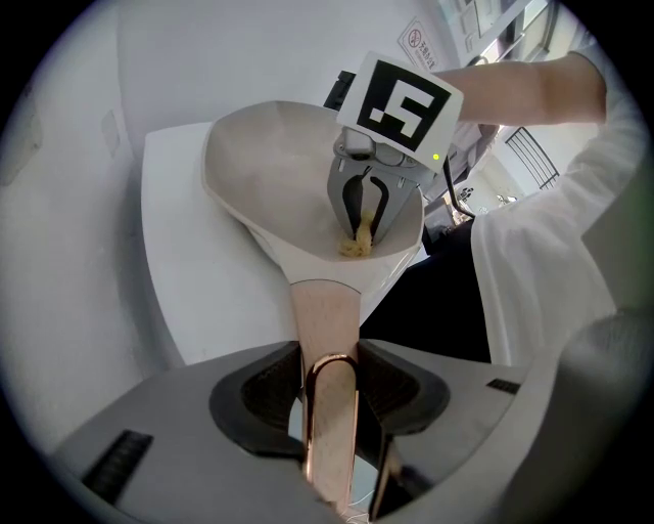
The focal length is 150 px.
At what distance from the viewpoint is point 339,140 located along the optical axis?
0.130m

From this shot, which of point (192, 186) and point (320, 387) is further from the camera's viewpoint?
point (192, 186)

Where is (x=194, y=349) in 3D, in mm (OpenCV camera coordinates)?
(-125, 80, 106)

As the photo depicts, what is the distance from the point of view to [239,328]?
133 mm

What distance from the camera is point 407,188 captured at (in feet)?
0.467

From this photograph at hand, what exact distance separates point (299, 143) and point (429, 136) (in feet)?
0.753

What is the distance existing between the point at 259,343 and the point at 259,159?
24.6 cm

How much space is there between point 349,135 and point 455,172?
3.388 ft

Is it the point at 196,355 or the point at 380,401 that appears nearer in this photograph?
the point at 380,401

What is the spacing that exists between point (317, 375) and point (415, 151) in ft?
0.553

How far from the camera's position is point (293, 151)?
0.755 feet

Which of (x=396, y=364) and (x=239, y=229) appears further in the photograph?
(x=239, y=229)

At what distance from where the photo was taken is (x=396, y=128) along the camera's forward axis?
0.087m

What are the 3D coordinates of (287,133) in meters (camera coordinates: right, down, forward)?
(-0.069, -0.224, 0.212)

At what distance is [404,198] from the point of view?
0.150m

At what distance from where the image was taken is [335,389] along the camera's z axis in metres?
0.077

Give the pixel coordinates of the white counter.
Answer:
(188, 275)

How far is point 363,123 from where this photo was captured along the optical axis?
0.092 meters
